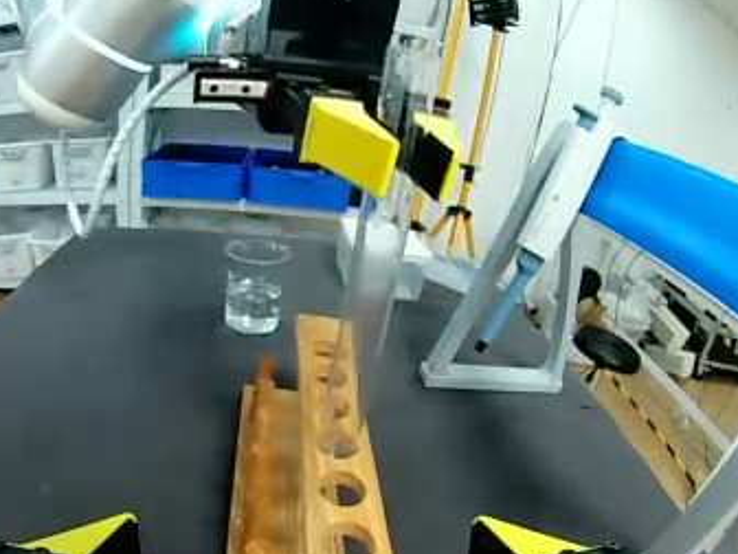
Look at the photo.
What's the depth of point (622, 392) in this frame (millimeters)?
2162

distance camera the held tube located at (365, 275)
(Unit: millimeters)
179

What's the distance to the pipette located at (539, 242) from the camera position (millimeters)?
326

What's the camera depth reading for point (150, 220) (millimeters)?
2019

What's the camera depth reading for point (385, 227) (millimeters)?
173

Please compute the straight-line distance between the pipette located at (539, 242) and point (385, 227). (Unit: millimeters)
194

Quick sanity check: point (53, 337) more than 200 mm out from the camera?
Yes.

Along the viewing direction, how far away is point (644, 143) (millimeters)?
2625

